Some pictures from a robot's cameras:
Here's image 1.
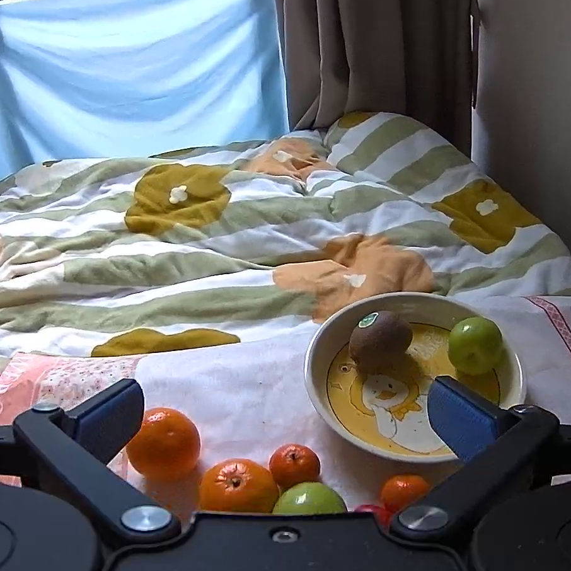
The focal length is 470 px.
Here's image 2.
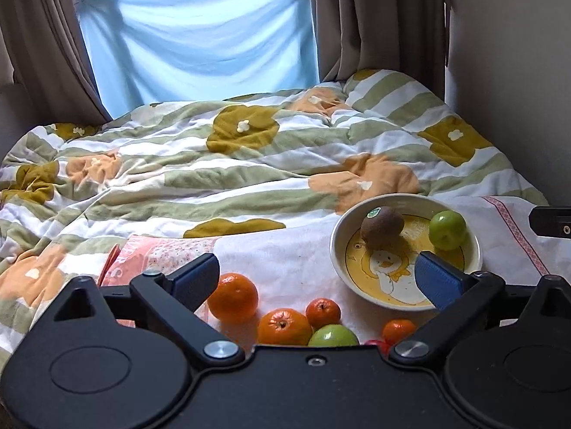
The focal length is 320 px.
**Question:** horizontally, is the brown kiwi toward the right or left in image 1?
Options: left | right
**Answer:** right

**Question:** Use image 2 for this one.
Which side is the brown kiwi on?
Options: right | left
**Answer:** right

